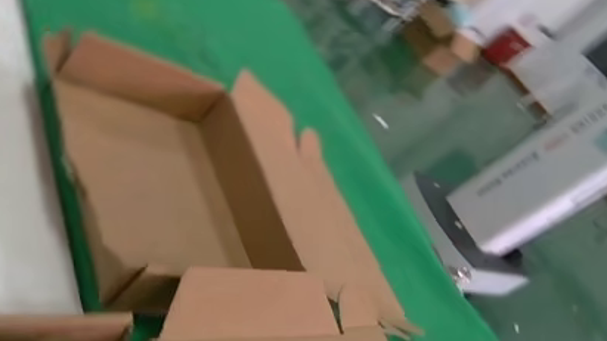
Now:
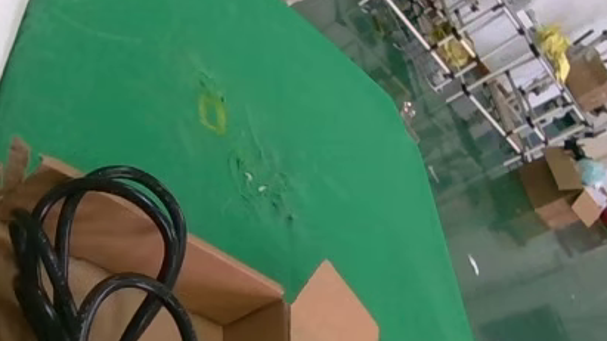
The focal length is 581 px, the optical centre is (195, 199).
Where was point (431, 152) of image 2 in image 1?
[322, 38]
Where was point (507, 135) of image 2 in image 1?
[379, 1]
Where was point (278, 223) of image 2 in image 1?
[209, 68]
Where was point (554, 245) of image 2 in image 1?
[448, 91]
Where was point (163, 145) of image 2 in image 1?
[124, 32]
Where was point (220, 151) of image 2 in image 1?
[158, 30]
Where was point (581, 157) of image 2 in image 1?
[446, 3]
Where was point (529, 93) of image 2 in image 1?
out of view
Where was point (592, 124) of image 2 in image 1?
out of view
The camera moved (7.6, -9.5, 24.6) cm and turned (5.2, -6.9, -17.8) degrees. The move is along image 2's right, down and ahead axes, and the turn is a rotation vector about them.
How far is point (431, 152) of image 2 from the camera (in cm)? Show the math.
Same point in image 1: (322, 38)
Lens distortion: small
With the camera's turn undone = (322, 38) rotated by (-5.2, 6.9, 17.8) degrees = (430, 146)
Parallax in y = 146 - 152 = -6 px, too small to triangulate
Estimated depth ≈ 369.8 cm
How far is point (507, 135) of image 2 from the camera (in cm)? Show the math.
Same point in image 1: (379, 1)
Lens distortion: small
With the camera's turn undone = (379, 1) rotated by (-5.2, 6.9, 17.8) degrees = (500, 127)
Parallax in y = 127 - 135 = -8 px, too small to triangulate
Estimated depth ≈ 497.5 cm
